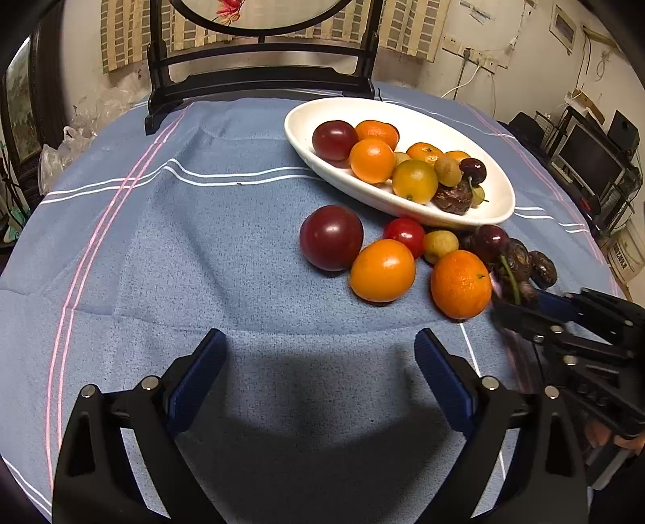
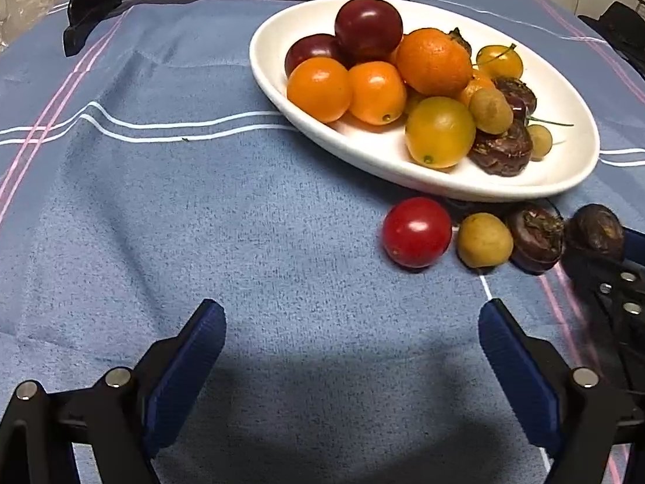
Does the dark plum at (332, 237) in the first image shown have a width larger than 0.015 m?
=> Yes
